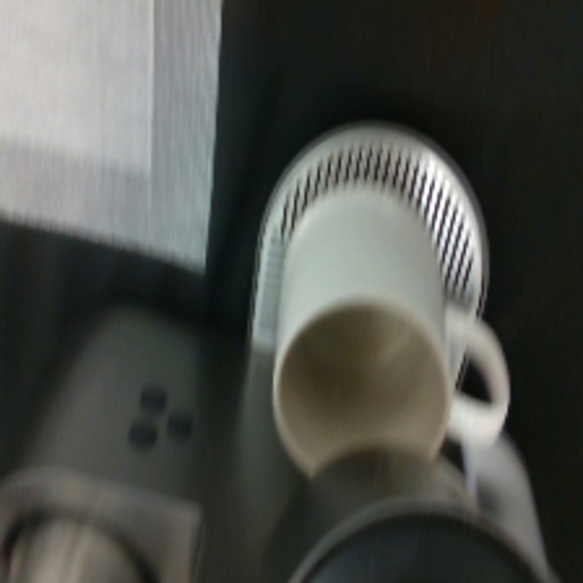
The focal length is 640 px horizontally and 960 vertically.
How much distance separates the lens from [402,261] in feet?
1.140

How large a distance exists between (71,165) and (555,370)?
0.346 m

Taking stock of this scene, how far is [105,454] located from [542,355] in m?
0.293

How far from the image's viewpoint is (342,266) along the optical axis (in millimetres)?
339

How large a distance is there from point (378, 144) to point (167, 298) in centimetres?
17.2

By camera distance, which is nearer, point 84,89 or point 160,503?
point 160,503

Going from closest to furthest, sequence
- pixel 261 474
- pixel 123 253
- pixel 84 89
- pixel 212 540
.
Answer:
pixel 212 540 < pixel 261 474 < pixel 84 89 < pixel 123 253

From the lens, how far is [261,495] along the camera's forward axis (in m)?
0.364

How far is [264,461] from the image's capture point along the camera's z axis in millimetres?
380

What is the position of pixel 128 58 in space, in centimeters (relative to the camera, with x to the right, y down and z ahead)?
(-10.7, -9.7, 40.1)

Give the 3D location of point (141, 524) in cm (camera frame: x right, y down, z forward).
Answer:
(-8.8, 8.6, 35.8)

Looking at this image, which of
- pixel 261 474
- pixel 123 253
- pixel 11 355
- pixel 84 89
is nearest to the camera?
pixel 261 474

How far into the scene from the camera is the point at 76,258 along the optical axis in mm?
456

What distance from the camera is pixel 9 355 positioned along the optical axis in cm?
49.2

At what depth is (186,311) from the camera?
18.07 inches

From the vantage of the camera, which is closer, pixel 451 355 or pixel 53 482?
pixel 53 482

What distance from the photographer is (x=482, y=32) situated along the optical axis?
0.376 m

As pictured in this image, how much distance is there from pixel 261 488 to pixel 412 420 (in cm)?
9.3

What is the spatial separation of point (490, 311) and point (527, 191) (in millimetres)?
61

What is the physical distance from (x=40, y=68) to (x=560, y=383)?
1.238 ft

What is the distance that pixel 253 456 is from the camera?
1.254 feet

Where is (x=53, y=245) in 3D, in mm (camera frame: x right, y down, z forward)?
(-175, -22, 455)

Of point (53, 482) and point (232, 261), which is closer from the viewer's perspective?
point (53, 482)
